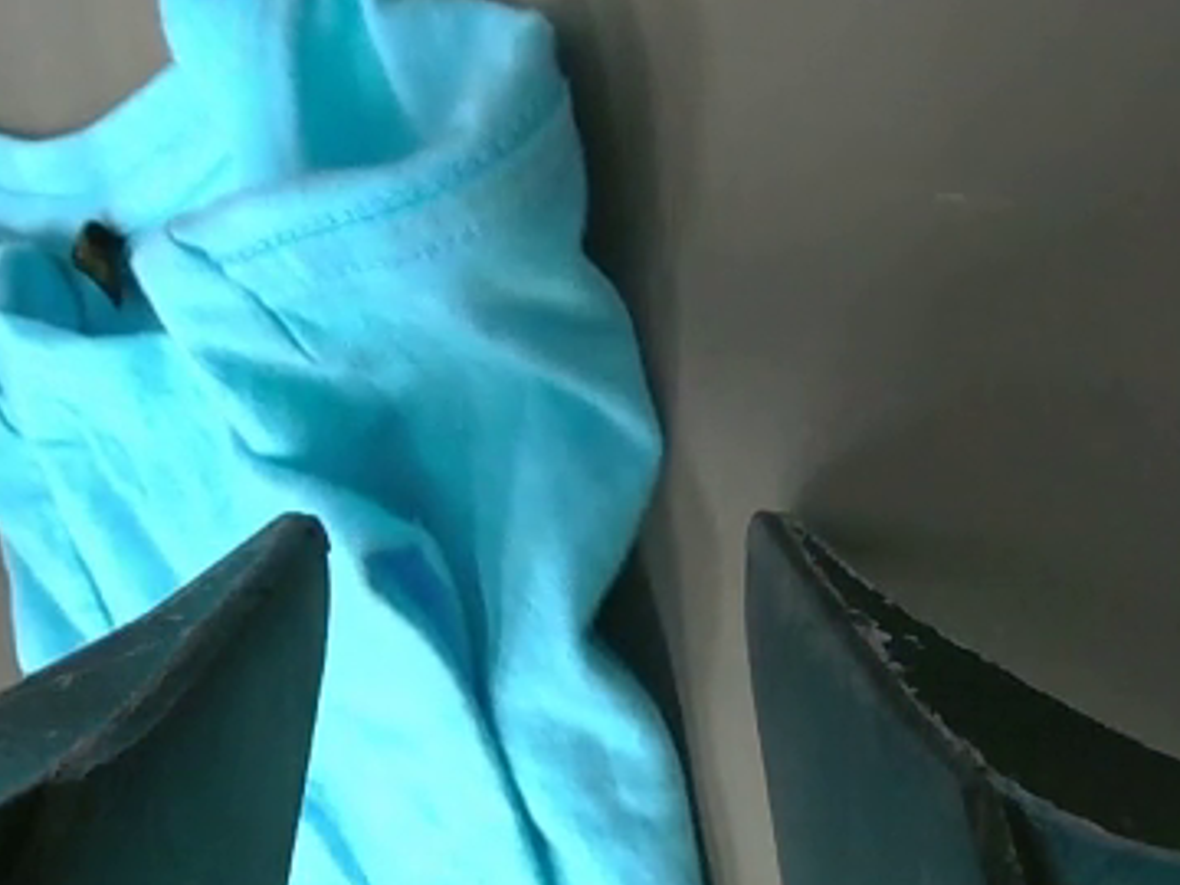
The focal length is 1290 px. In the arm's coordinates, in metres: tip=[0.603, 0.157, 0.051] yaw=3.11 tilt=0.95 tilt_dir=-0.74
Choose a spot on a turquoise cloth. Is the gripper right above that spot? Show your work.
Turquoise cloth: pixel (365, 332)
Going straight down, the gripper lands at: (634, 496)
Gap right in the image ≈ -0.033 m
Gap up in the image ≈ 0.018 m
Image right, in the arm's axes = (cos(yaw), sin(yaw)) = (cos(3.11), sin(3.11)) = (-1.000, 0.032)
Image up, in the arm's axes = (-sin(yaw), cos(yaw)) = (-0.032, -1.000)
Move = gap right × image right + gap up × image up = -0.033 × (-1.000, 0.032) + 0.018 × (-0.032, -1.000) = (0.032, -0.019) m
Target = tip + move = (0.603, 0.157) + (0.032, -0.019) = (0.635, 0.138) m
Distance to move = √(0.032² + (-0.019)²) = 0.037 m
Lined up (within 0.02 m)? 0.037 ≥ 0.02, so no
